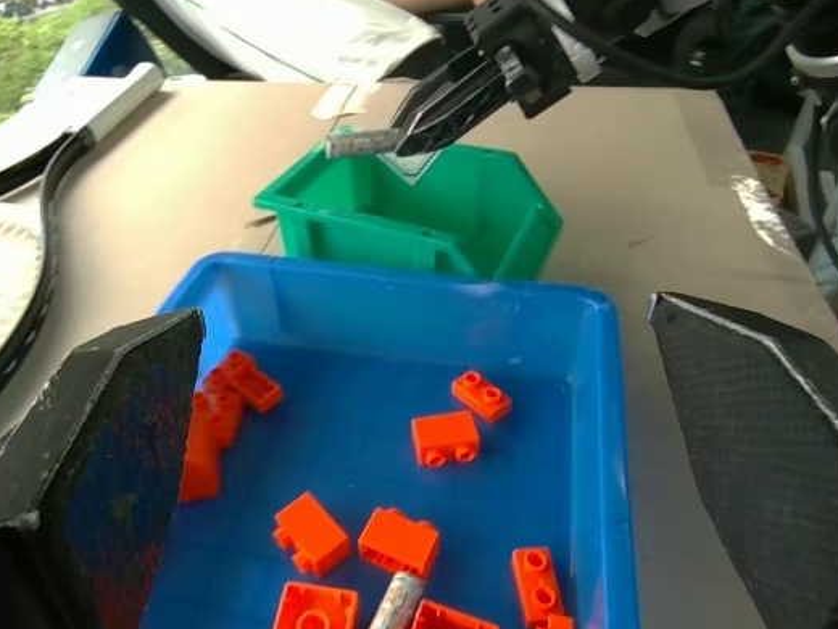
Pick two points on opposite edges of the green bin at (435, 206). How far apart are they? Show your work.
Real size ≈ 18.9 cm
Opposite edges: (264, 188), (561, 220)
Size in the image = sqrt((561 - 264)^2 + (220 - 188)^2) = 299 px
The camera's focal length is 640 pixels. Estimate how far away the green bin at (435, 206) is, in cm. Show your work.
Depth = focal length * real size / size in the image = 640 * 18.9 / 299 = 40.5 cm
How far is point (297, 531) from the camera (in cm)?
27.1
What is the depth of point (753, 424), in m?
0.073
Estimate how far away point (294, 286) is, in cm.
36.0
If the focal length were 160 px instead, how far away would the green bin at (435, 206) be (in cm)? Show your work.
Depth = focal length * real size / size in the image = 160 * 18.9 / 299 = 10.1 cm
